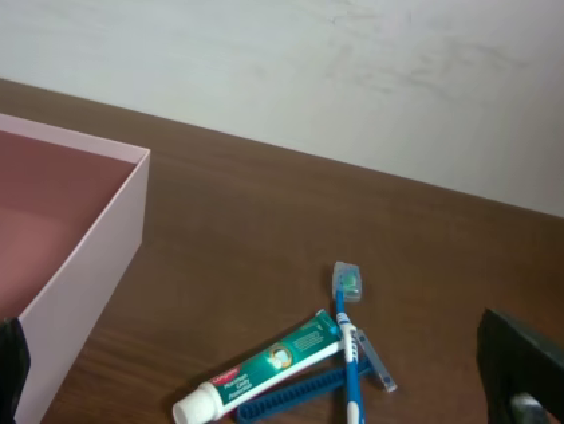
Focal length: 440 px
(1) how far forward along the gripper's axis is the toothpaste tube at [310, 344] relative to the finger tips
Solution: 16.0 centimetres
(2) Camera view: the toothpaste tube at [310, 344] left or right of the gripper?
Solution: right
